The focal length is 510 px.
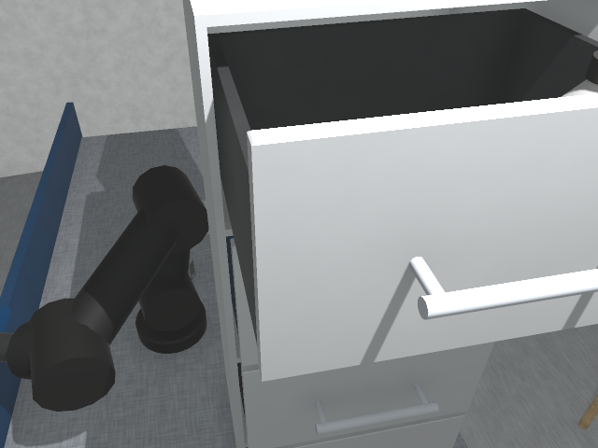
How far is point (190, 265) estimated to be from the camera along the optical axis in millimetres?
1058

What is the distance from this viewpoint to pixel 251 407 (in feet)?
1.810

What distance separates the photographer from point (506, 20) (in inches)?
17.79

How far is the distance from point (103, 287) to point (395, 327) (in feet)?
1.697

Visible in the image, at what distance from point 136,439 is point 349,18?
699 millimetres

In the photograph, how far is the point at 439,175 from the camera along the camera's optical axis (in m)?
0.232

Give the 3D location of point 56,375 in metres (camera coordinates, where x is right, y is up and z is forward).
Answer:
(-0.302, -0.189, 0.610)

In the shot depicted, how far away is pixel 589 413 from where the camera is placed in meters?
1.736

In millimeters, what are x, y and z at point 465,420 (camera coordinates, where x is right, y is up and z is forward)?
(574, -681, 1791)

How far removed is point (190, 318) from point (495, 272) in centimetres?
71.5

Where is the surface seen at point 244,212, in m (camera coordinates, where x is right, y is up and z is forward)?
(-0.031, 0.007, 0.286)

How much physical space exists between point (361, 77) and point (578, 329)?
2.075 meters

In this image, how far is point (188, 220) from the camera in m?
0.786

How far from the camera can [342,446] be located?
0.649 metres

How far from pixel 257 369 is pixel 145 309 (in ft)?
1.321

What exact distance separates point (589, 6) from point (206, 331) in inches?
31.42

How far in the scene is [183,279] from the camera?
2.893 ft

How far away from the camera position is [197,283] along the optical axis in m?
1.083
